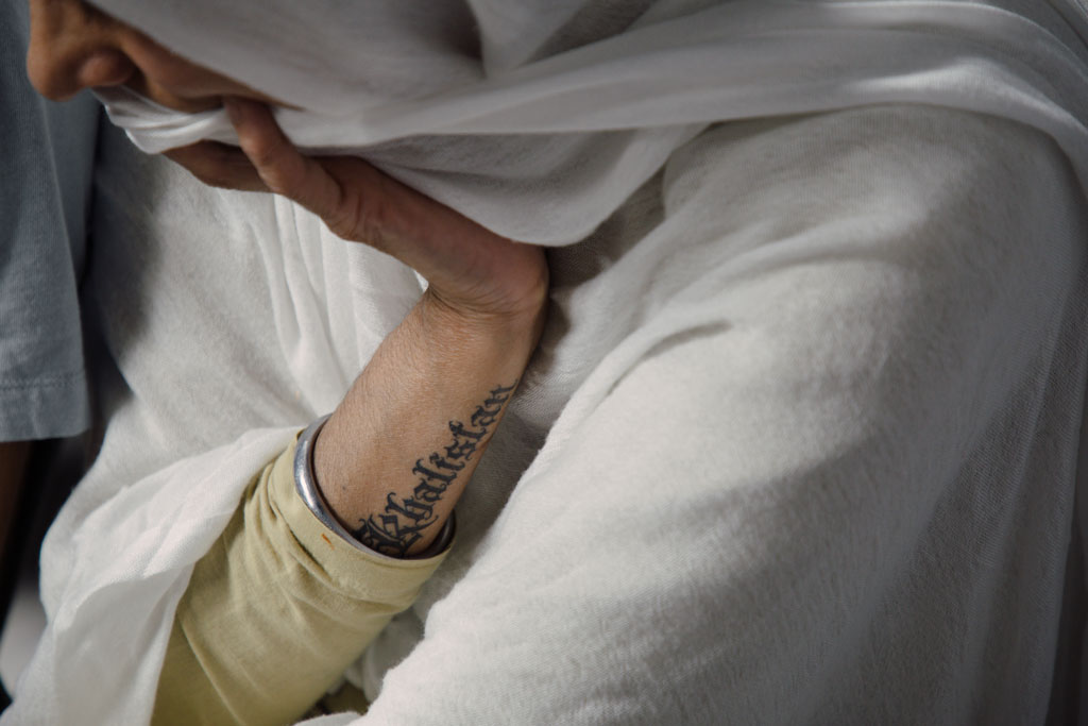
### Estimate the actual length of the kara bangle. Tell me briefly.
7.0 cm.

